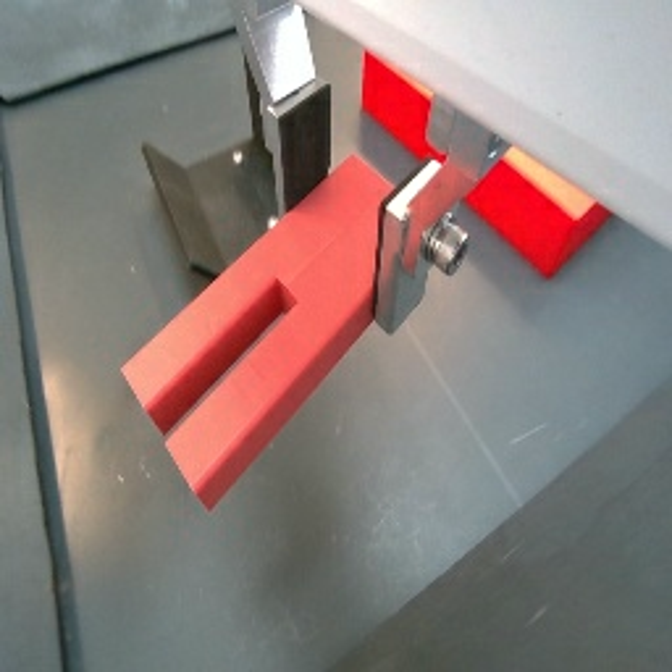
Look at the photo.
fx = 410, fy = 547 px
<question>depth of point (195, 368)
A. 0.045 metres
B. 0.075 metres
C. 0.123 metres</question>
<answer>C. 0.123 metres</answer>
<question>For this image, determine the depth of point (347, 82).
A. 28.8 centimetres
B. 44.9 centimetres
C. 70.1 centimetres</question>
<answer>B. 44.9 centimetres</answer>
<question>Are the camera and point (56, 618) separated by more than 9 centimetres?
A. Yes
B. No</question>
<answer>A. Yes</answer>
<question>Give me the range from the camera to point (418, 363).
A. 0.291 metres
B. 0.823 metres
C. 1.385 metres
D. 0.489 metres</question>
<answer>A. 0.291 metres</answer>
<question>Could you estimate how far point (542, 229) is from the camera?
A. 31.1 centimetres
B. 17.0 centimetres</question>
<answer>A. 31.1 centimetres</answer>
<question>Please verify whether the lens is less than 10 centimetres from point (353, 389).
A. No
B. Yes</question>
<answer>A. No</answer>
